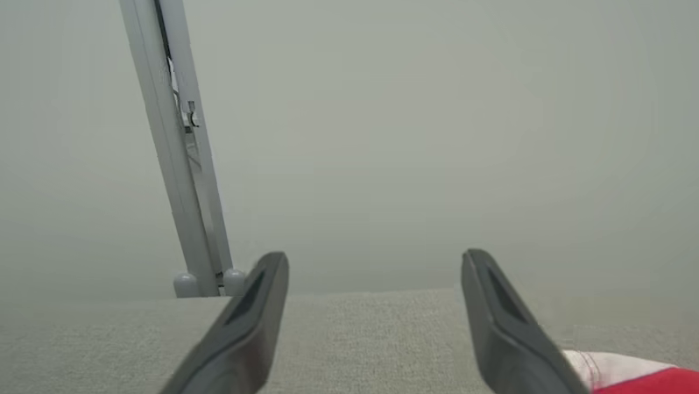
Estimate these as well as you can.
The front-to-back separation from the point at (295, 353) back to the point at (524, 61) is 10 in.
The front-to-back separation from the point at (650, 365) back to the point at (561, 224) is 17 in.
The front-to-back separation from the point at (493, 317) back to the point at (219, 16) is 19 in.
From where the picture was taken, the point at (380, 363) is about 12 in away.
